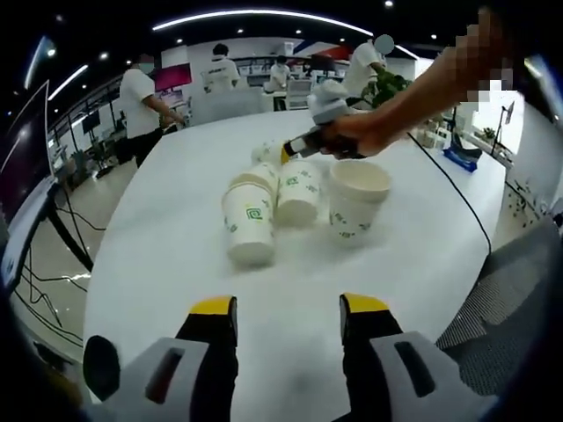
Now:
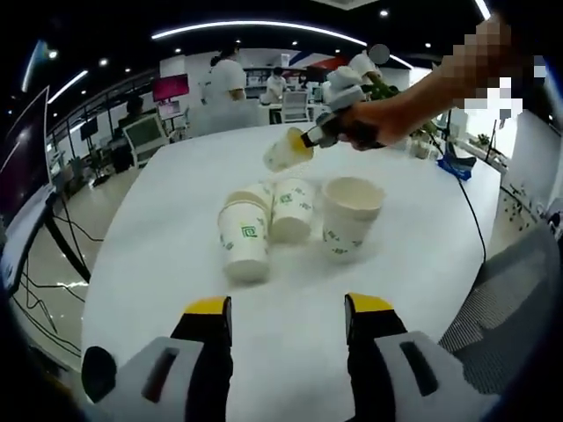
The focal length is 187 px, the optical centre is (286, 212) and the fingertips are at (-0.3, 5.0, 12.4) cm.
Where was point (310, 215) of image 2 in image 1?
[317, 198]
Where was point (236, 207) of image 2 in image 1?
[240, 189]
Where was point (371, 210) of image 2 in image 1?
[380, 191]
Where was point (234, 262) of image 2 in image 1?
[239, 245]
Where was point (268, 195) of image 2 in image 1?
[273, 178]
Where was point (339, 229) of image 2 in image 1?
[347, 211]
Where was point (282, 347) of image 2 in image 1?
[285, 332]
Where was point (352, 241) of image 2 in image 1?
[359, 224]
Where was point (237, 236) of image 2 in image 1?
[241, 218]
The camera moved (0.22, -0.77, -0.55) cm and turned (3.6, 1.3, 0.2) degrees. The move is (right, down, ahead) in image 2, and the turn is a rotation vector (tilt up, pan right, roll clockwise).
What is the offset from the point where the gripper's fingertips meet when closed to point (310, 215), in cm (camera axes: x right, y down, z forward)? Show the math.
Same point in image 1: (317, 198)
Lens distortion: small
Corrected for the turn = (317, 198) rotated by (-3.6, -1.3, -0.2) degrees = (313, 210)
Parallax in y = 210 - 215 = -5 px, too small to triangulate
Estimated depth: about 26.4 cm
Right of the camera = (x - centre x) * depth / focal length = (310 - 286) * 26.4 / 187 = 3.4 cm
Down from the camera = (y - centre y) * depth / focal length = (215 - 212) * 26.4 / 187 = 0.4 cm
From the fingertips = (right, down, depth) - fingertips = (3.4, 0.4, 26.4) - (-0.3, 5.0, 12.4) = (3.7, -4.6, 14.0) cm
If I closed now, would that point be between the fingertips? no
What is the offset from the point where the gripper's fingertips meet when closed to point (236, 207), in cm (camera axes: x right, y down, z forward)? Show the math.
Same point in image 1: (240, 189)
Lens distortion: small
Corrected for the turn = (240, 189) rotated by (-3.6, -1.3, -0.2) degrees = (236, 201)
Parallax in y = 201 - 207 = -6 px, too small to triangulate
Estimated depth: about 23.7 cm
Right of the camera: about -6.5 cm
Down from the camera: about -0.7 cm
From the fingertips = (right, down, depth) - fingertips = (-6.5, -0.7, 23.7) - (-0.3, 5.0, 12.4) = (-6.2, -5.7, 11.3) cm
If I closed now, would that point be between the fingertips? no
